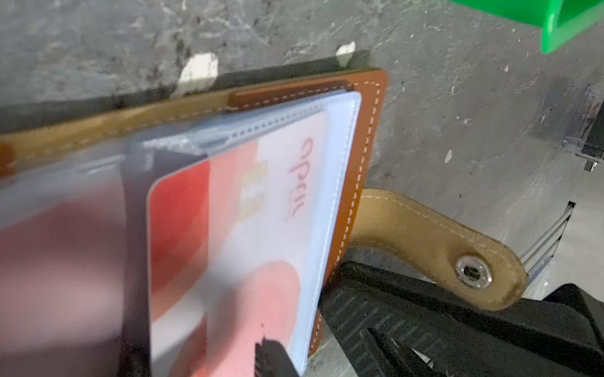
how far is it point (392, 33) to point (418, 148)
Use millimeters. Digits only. 60
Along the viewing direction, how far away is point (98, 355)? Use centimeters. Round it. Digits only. 8
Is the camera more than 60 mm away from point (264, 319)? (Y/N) Y
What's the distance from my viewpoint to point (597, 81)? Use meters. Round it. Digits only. 0.45
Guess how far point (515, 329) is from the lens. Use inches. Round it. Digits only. 6
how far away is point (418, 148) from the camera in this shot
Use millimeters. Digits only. 184
